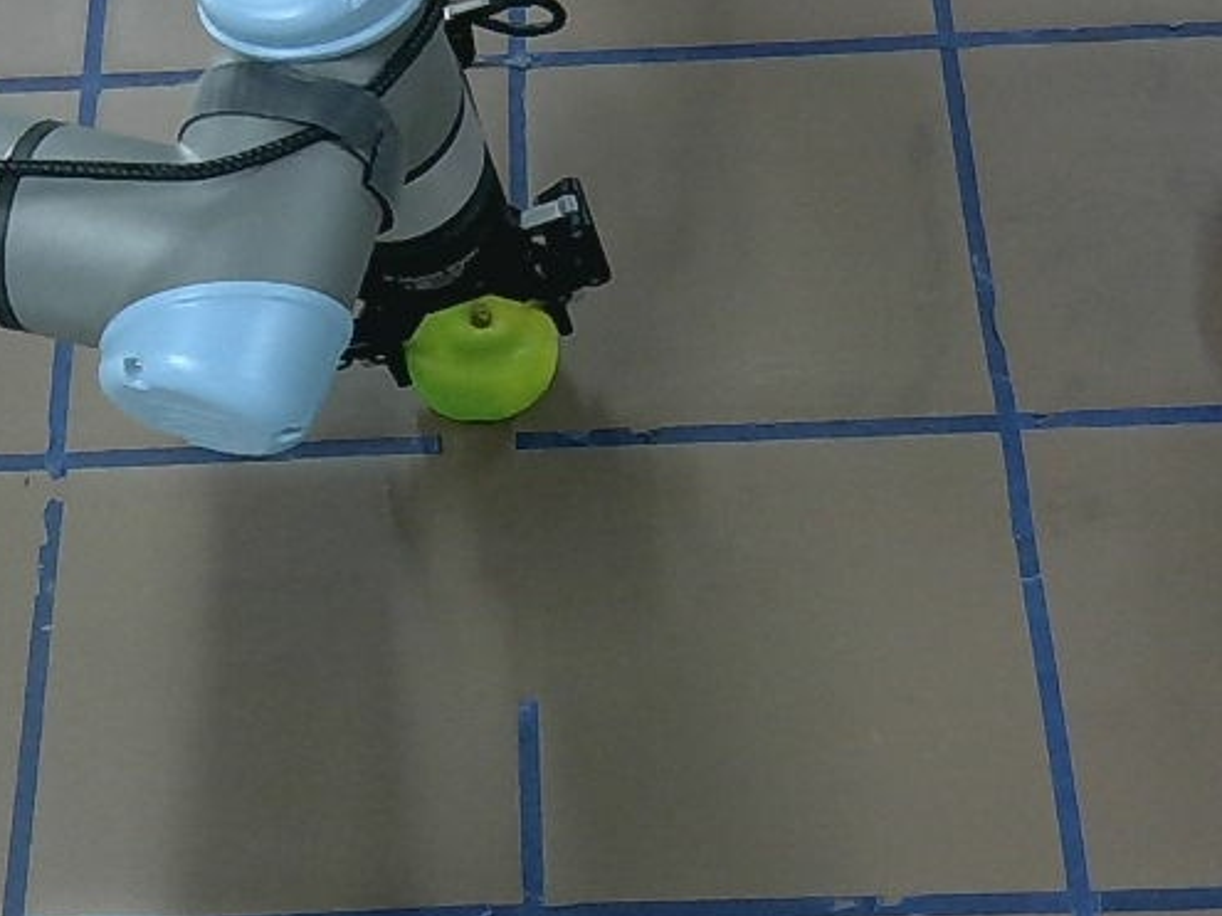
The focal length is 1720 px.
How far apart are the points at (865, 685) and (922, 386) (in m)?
0.162
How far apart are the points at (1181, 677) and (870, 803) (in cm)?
16.2
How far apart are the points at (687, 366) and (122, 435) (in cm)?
29.7
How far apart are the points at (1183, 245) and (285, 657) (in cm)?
51.5
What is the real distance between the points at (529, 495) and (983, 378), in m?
0.242
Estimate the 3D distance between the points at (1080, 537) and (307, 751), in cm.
39.1
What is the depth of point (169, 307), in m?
0.552
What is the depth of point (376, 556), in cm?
86.5
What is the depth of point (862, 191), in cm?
93.8
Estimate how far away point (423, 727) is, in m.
0.827
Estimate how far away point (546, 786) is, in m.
0.807
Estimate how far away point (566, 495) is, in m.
0.869
